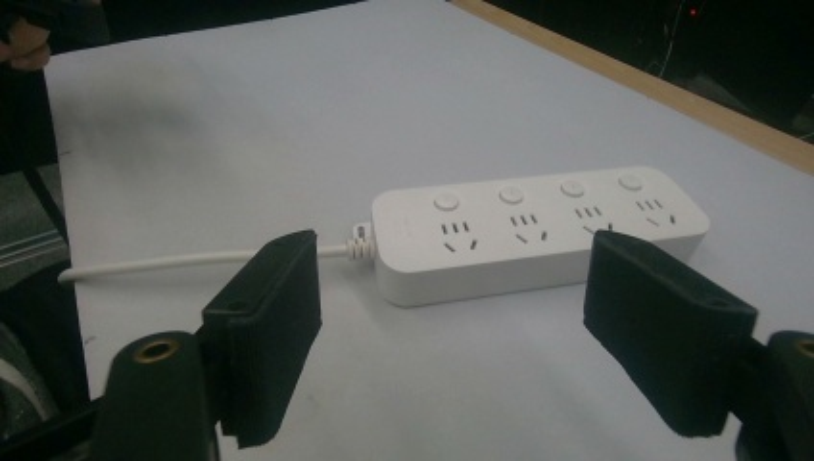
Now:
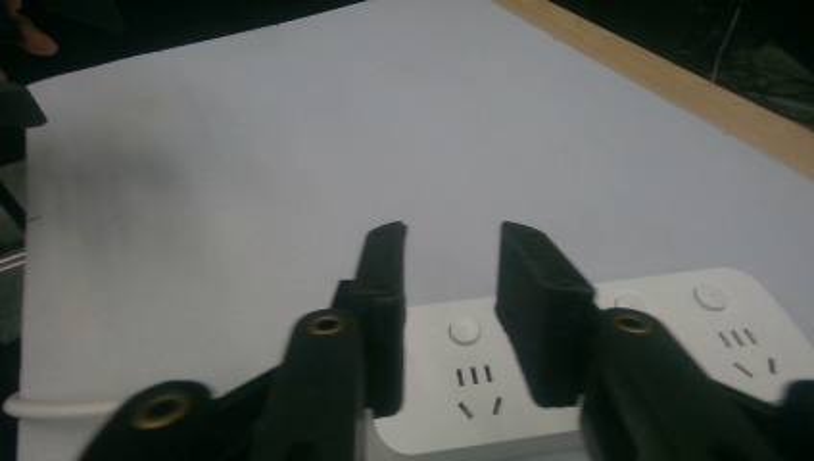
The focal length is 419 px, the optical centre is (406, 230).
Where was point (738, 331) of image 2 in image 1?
[649, 201]
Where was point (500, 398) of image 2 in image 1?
[475, 241]
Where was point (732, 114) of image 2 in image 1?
[654, 90]
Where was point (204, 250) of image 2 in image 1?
[222, 172]
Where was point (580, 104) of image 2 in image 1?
[533, 79]
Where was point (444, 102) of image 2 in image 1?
[420, 76]
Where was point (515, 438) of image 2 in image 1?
[487, 262]
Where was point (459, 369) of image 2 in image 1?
[444, 224]
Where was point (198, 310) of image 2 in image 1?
[221, 211]
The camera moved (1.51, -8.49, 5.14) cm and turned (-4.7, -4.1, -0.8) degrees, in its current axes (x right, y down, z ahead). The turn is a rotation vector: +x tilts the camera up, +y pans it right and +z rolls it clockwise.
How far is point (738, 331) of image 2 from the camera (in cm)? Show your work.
Match in image 1: (649, 201)
Lens distortion: small
With the camera's turn undone = (649, 201) rotated by (4.7, 4.1, 0.8) degrees = (694, 168)
Shift in y = 168 - 331 = -163 px
Pixels from centre = 168 - 230 = -62 px
Depth = (focal length · move down - pixels from centre · move ahead) / shift = (419 · (-8.49) - (-62) · 5.14) / (-163) = (-3557.31 - (-318.68)) / (-163) = -3238.63 / (-163) = 19.9 cm
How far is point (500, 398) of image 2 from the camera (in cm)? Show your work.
Match in image 1: (475, 241)
Lens distortion: small
With the camera's turn undone = (475, 241) rotated by (4.7, 4.1, 0.8) degrees = (506, 208)
Shift in y = 208 - 398 = -190 px
Pixels from centre = 208 - 230 = -22 px
Depth = (focal length · move down - pixels from centre · move ahead) / shift = (419 · (-8.49) - (-22) · 5.14) / (-190) = (-3557.31 - (-113.08)) / (-190) = -3444.23 / (-190) = 18.1 cm
